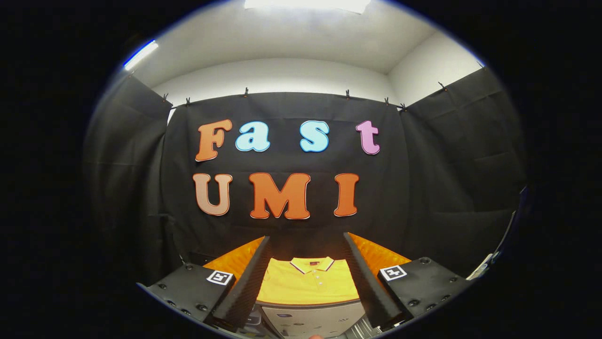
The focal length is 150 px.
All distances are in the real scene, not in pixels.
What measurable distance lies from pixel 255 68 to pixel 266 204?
2160 millimetres

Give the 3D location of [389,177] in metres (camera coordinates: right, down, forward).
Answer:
(0.651, 0.046, 1.049)

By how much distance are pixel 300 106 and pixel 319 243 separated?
1.126 m

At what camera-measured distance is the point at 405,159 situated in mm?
1107

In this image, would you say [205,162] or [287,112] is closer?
[205,162]

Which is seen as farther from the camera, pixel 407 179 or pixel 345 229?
pixel 407 179

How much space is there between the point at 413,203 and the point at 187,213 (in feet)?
5.913

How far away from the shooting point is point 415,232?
930mm

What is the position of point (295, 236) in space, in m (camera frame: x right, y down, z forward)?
(-0.067, 0.476, 0.903)

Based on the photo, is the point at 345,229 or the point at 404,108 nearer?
the point at 345,229

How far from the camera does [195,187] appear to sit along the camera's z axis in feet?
2.794

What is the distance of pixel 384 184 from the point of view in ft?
3.389

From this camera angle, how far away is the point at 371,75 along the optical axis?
6.296ft

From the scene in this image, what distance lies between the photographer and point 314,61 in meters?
1.771

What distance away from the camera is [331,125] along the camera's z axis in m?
1.041

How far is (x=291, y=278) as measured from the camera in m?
0.419

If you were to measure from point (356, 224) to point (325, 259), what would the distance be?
517 millimetres

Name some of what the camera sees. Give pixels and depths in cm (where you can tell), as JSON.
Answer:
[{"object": "yellow polo shirt", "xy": [308, 282], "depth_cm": 38.9}, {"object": "pale grey panel", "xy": [310, 318]}]
